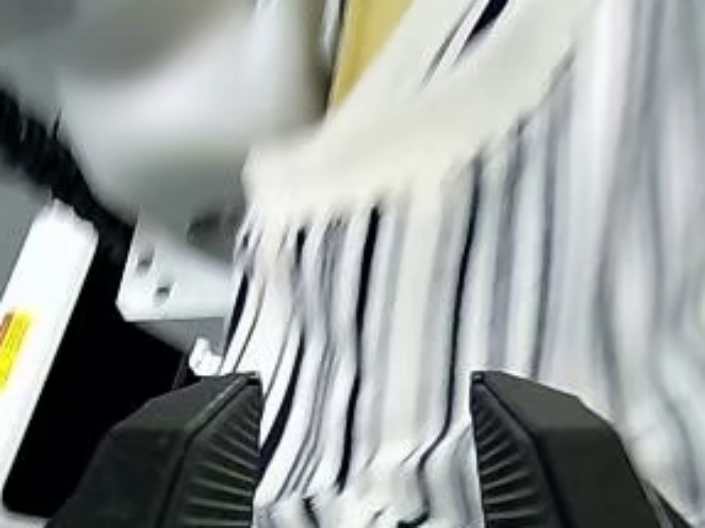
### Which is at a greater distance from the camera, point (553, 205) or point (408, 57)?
point (408, 57)

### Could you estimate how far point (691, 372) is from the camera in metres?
0.128

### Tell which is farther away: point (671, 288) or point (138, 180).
point (138, 180)

